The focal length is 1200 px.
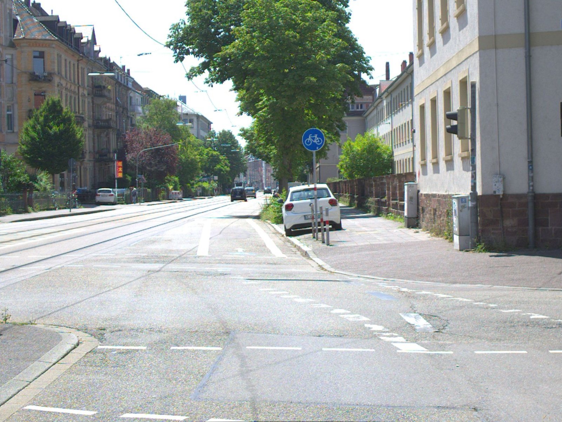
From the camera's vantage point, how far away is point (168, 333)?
12251 mm

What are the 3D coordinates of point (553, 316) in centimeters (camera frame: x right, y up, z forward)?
(310, -119, 1368)

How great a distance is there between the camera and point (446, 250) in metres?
24.5

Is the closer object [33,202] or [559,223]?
[559,223]

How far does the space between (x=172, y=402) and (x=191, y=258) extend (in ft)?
53.5

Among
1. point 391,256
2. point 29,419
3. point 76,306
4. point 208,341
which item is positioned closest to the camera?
point 29,419

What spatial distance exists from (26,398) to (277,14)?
4511 centimetres

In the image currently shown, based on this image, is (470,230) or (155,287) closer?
(155,287)

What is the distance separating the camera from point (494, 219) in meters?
23.2

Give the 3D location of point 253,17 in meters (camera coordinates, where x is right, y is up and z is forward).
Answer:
(-1.21, 8.42, 52.56)

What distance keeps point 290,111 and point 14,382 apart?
4399cm

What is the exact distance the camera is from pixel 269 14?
171 feet

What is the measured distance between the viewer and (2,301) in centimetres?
1564

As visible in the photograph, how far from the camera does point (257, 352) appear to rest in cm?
1101

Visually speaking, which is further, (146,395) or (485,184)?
(485,184)

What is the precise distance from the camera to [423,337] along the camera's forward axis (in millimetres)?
12371

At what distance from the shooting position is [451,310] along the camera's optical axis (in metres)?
14.5

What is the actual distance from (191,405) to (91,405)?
707 millimetres

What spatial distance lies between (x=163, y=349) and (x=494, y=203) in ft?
43.1

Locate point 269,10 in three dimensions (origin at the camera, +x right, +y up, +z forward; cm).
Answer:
(-51, 862, 5202)

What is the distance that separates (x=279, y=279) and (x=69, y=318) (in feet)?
22.1

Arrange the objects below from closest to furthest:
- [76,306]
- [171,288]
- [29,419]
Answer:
1. [29,419]
2. [76,306]
3. [171,288]

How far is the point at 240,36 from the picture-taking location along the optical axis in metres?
60.3
